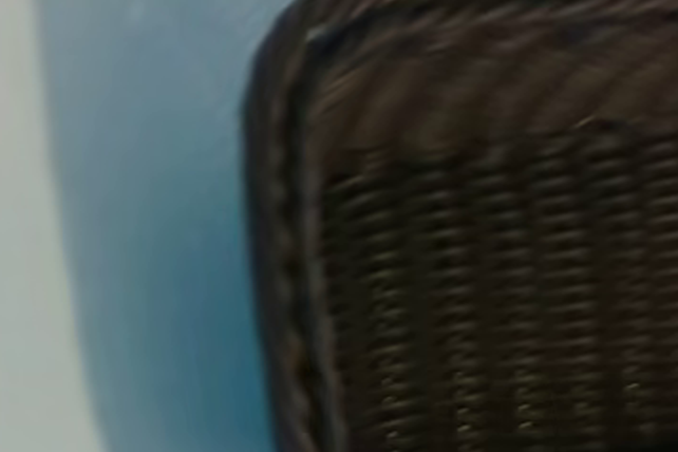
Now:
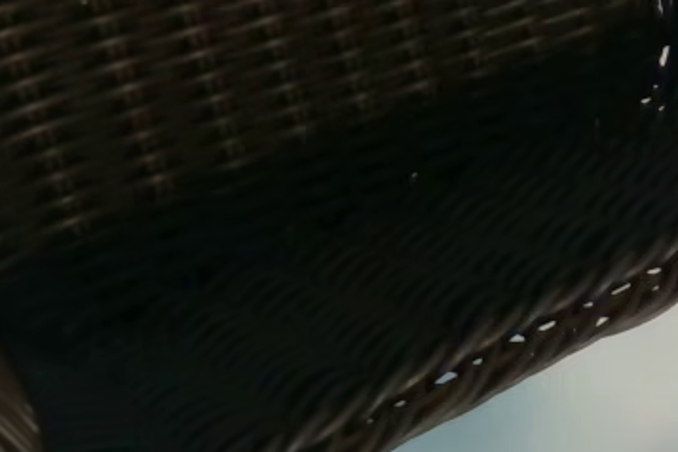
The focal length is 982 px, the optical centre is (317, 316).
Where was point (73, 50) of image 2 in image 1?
[440, 365]
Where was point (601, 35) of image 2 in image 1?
out of view
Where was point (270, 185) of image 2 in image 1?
out of view
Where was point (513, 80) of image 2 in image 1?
out of view
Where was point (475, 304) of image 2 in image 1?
out of view
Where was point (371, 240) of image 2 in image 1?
out of view
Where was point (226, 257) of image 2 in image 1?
out of view
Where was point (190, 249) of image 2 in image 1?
out of view
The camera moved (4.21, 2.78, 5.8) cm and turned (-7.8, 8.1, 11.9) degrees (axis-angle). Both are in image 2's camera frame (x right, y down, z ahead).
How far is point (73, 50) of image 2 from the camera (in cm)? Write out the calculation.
Match in image 1: (440, 365)
Lens distortion: small
With the camera's turn undone = (440, 365) rotated by (7.8, -8.1, -11.9) degrees = (295, 220)
Parallax in x = 295 - 73 = 222 px
Pixels from centre = 295 - 317 = -22 px
Depth = (focal length × move right - pixels from centre × move ahead) / parallax = (982 × 4.21 - (-22) × 5.8) / 222 = (4134.22 - (-127.6)) / 222 = 4261.82 / 222 = 19.2 cm
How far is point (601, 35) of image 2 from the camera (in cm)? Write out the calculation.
Match in image 1: out of view, so can't triangulate
Depth ≈ 25.4 cm
